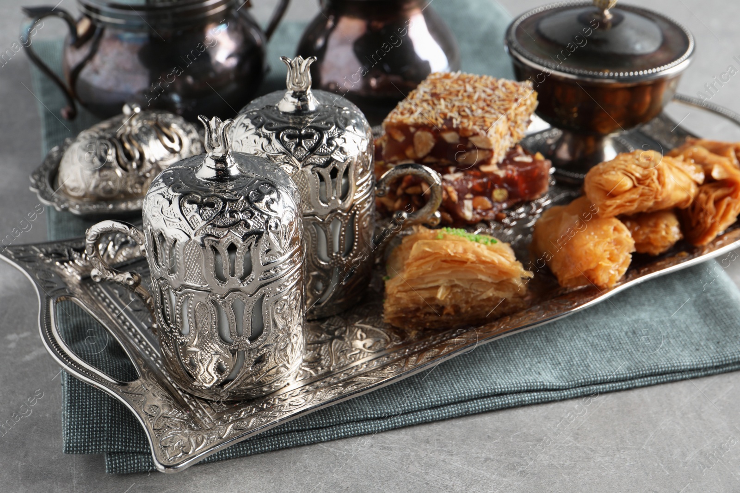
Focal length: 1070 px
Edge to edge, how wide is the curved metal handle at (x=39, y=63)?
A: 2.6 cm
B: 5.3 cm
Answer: A: 2.6 cm
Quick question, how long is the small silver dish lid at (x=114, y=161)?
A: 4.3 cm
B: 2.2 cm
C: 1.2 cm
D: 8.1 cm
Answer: D: 8.1 cm
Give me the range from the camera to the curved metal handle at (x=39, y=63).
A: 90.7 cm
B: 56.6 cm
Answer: B: 56.6 cm
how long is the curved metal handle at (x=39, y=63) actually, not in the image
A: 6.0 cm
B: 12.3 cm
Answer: A: 6.0 cm
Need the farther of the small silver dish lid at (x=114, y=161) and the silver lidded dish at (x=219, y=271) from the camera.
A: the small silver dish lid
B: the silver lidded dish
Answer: A: the small silver dish lid
